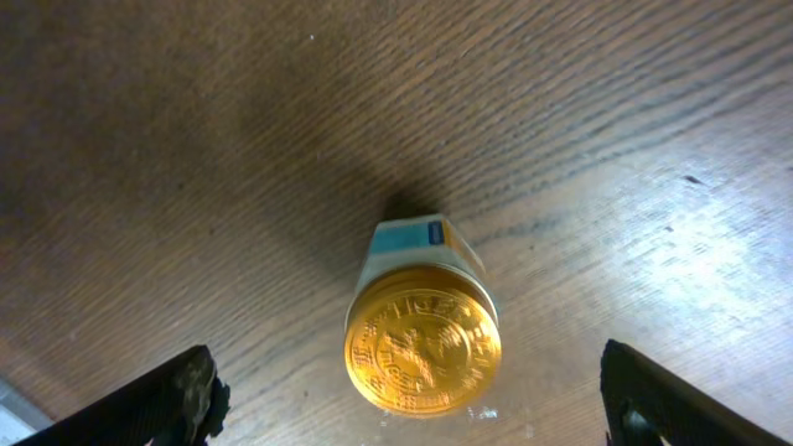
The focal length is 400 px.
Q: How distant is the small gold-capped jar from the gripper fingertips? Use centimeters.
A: roughly 1.0 centimetres
